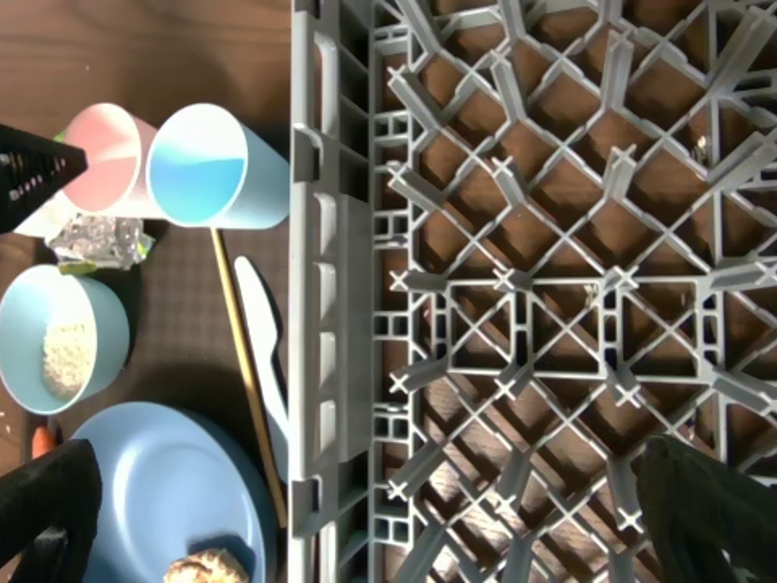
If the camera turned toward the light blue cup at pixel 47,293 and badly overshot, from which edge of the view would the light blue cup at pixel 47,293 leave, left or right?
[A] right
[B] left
[A]
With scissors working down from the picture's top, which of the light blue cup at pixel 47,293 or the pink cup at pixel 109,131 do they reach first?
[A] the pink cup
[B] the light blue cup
[A]
